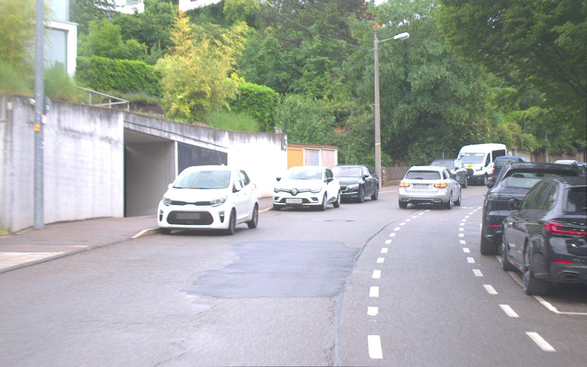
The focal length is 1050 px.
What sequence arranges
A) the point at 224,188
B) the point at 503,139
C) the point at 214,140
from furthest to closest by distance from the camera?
1. the point at 503,139
2. the point at 214,140
3. the point at 224,188

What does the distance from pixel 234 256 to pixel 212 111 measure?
2426 centimetres

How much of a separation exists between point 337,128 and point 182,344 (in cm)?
6528

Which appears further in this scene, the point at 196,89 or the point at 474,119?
the point at 474,119

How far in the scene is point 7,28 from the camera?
25.7 m

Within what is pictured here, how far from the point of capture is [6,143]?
21802mm

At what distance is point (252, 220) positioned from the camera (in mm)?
23780

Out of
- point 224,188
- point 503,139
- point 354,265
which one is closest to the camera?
point 354,265

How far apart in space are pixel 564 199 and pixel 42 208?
13403mm

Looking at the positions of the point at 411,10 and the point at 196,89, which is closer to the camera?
the point at 196,89

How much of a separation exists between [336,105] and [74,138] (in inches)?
2070

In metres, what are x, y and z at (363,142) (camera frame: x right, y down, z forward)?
(4.82, -2.51, 70.19)

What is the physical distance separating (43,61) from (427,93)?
4500 centimetres

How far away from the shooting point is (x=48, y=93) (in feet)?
85.6

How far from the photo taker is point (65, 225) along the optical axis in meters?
23.8

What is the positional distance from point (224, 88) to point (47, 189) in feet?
68.8

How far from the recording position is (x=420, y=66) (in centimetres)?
6981

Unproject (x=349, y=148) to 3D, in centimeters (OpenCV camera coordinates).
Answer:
(388, -209, 7041)

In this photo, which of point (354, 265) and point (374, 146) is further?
point (374, 146)

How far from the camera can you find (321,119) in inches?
2675

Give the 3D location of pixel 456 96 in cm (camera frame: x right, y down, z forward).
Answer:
(1065, -536, 6762)

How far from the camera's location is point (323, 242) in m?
21.1

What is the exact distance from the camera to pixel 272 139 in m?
42.7
